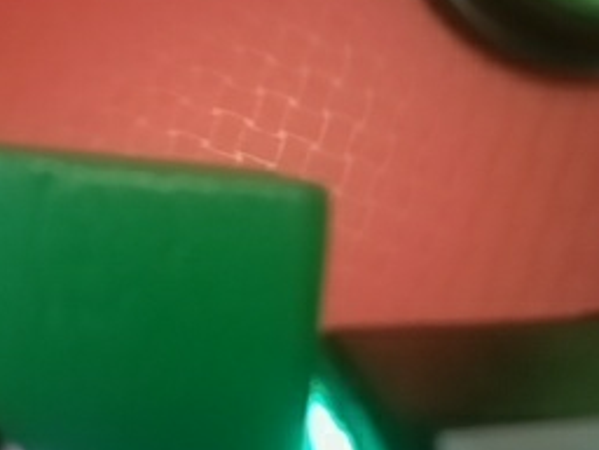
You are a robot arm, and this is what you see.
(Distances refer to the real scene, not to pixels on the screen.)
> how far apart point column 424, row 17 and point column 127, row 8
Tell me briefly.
7.7 centimetres or so.
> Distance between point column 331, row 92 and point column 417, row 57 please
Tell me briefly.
Estimated: 2.4 centimetres.
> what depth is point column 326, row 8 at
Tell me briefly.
19.9 centimetres, roughly.
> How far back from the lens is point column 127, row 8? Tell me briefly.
Around 19.3 centimetres.
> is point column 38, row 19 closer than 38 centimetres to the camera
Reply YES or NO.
YES
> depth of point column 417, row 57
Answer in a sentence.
Point column 417, row 57 sits about 20.2 centimetres away.
